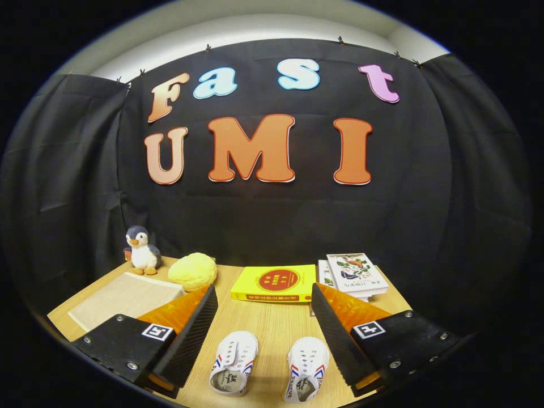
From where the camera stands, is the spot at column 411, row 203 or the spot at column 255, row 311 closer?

The spot at column 255, row 311

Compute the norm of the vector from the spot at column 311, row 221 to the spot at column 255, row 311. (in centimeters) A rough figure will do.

43 cm

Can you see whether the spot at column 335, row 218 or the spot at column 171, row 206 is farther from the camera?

The spot at column 171, row 206

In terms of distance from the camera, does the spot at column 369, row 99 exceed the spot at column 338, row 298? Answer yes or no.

Yes

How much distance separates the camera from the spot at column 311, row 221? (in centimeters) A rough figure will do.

71 cm

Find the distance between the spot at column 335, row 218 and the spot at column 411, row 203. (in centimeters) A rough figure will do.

35 cm

